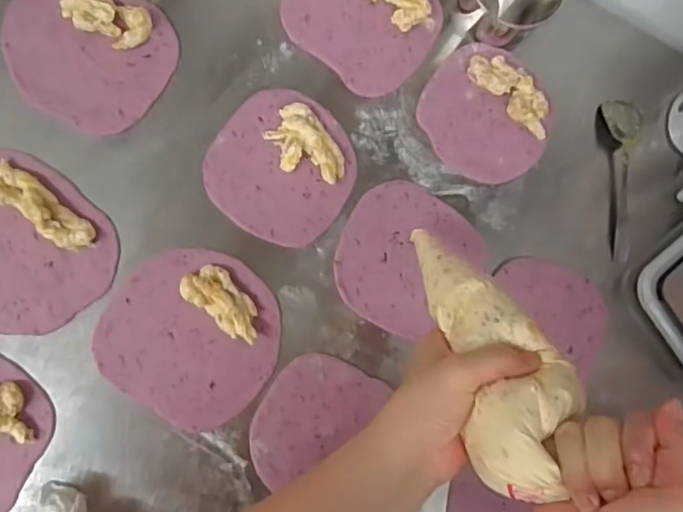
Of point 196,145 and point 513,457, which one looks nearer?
point 513,457

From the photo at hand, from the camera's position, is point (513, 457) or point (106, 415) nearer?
point (513, 457)

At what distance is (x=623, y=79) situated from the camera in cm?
79.8

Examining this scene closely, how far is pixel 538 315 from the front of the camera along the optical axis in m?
0.56

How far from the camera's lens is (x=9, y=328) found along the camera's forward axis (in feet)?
1.46

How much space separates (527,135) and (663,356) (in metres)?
0.27

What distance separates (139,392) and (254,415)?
10.1 cm

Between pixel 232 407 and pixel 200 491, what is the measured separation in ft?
0.25

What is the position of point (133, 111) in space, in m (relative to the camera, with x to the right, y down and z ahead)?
(-0.184, -0.128, 0.486)

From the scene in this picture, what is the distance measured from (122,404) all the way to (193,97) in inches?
10.99

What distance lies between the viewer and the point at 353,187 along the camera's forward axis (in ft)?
1.73

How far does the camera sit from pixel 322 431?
1.642 feet

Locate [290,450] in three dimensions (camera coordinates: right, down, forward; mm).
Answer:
(-46, 174, 493)

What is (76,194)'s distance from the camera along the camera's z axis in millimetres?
466

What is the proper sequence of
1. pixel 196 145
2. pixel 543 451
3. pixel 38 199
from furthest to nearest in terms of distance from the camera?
pixel 196 145, pixel 38 199, pixel 543 451

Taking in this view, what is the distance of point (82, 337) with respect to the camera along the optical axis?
45.9 cm

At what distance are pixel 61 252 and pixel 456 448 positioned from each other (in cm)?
34.9

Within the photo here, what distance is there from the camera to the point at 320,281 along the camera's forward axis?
1.696ft

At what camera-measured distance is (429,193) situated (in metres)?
0.54

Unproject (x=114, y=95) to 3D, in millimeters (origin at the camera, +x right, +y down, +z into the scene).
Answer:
(-200, -141, 481)

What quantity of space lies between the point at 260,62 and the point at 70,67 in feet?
0.55

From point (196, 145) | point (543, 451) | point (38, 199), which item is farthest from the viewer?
point (196, 145)
